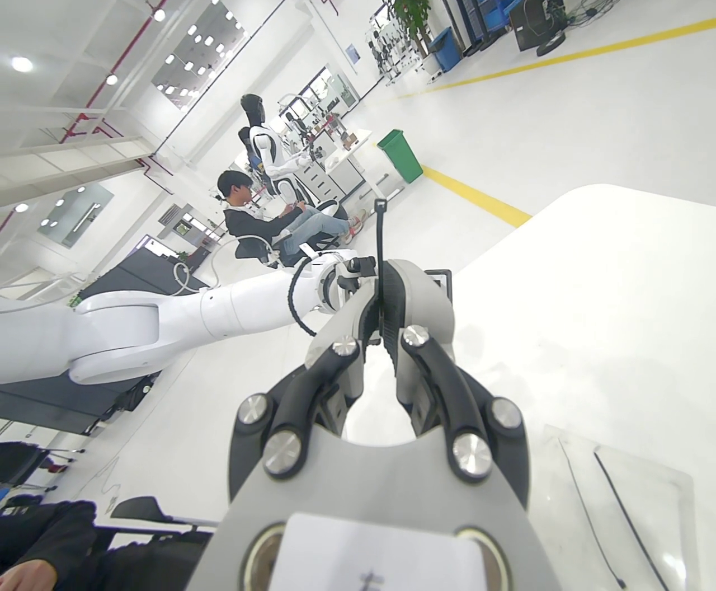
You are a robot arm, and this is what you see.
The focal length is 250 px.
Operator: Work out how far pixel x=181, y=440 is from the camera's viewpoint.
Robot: 223.1 centimetres.
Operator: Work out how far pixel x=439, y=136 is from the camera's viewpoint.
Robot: 285.9 centimetres.
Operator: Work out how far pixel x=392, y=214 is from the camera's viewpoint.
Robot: 237.9 centimetres.
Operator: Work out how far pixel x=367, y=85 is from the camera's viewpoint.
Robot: 524.7 centimetres.
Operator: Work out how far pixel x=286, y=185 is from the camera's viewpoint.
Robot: 256.6 centimetres.
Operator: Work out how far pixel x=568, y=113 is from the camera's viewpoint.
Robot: 171.2 centimetres.
